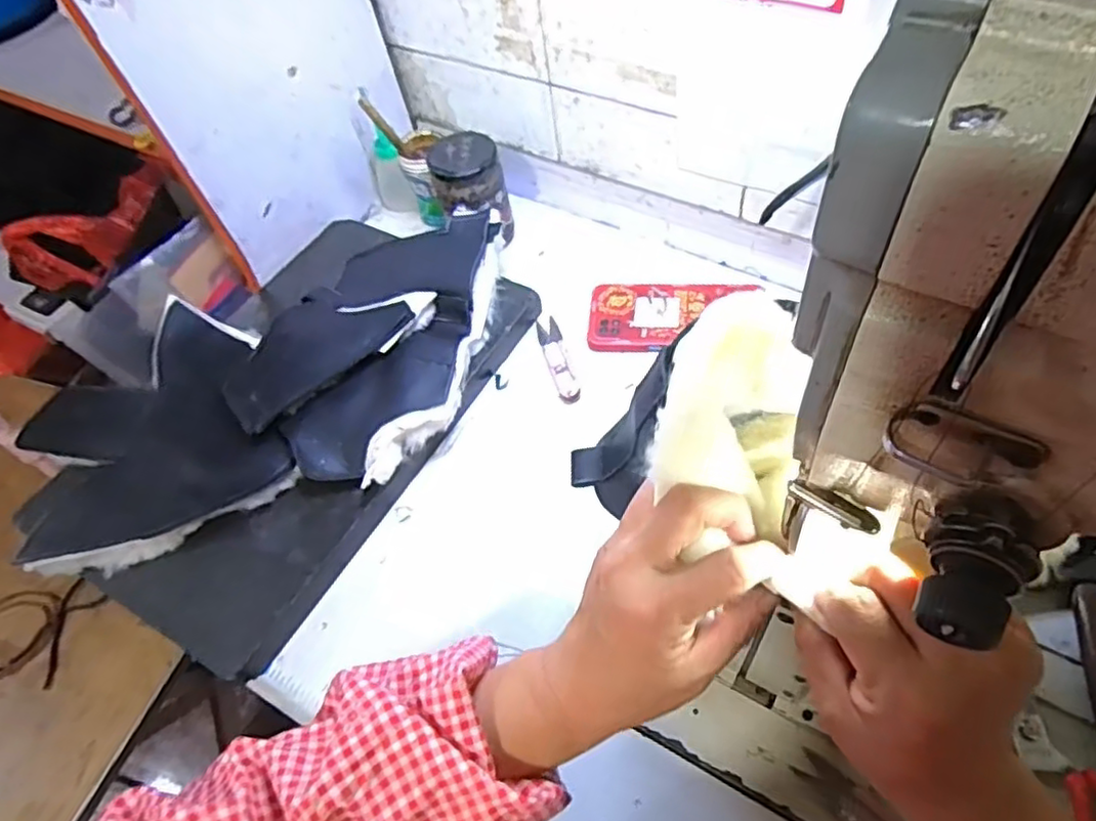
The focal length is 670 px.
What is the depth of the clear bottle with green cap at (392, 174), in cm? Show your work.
Edge pixels: (375, 133), (402, 213)
Actual size: about 8.8 cm
Apparent size = sqrt((402 - 375)^2 + (213 - 133)^2) = 84 px
Depth = focal length * actual size / apparent size = 670 * 8.8 / 84 = 70.2 cm
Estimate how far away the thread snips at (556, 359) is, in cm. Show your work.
Edge pixels: (542, 317), (572, 404)
Actual size: about 8.3 cm
Apparent size = sqrt((572 - 542)^2 + (404 - 317)^2) = 92 px
Depth = focal length * actual size / apparent size = 670 * 8.3 / 92 = 60.4 cm
